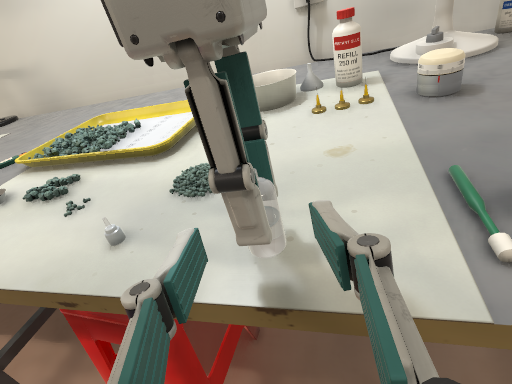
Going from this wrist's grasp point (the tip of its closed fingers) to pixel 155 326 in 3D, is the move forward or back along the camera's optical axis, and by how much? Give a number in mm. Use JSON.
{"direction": "back", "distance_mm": 56}

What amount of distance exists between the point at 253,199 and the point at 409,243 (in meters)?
0.132

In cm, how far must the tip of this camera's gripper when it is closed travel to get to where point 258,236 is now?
4.0

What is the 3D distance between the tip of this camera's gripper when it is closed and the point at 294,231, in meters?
0.106

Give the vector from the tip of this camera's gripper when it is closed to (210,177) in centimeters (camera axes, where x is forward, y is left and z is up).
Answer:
(0.8, 2.8, 3.9)

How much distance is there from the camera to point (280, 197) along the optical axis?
1.054ft

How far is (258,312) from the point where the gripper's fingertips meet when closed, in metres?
0.074

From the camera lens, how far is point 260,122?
23.1 centimetres

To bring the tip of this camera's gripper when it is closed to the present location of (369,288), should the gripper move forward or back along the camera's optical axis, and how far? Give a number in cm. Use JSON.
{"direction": "back", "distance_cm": 7.5}

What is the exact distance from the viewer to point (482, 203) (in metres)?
0.235

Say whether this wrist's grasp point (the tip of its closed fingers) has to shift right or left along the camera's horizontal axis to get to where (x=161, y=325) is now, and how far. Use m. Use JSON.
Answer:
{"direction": "left", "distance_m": 0.040}

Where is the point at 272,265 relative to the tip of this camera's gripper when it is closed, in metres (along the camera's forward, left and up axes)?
(0.071, -0.013, -0.030)

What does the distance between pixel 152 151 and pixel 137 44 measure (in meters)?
0.387

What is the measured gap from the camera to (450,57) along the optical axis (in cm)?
42.7

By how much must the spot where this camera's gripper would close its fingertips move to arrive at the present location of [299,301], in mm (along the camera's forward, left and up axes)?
(37, -30, -47)

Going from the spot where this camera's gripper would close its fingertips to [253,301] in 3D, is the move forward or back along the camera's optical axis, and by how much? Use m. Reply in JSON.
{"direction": "forward", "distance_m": 0.046}

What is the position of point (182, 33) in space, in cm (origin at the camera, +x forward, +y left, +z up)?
(13.0, 3.3, 7.0)

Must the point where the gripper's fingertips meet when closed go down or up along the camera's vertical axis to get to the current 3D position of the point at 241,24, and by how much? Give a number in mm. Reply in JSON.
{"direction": "up", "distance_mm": 103}

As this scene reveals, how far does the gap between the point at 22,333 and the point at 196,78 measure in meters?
1.219

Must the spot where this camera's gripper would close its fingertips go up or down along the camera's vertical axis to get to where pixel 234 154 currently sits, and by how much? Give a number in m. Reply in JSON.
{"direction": "up", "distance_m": 0.052}
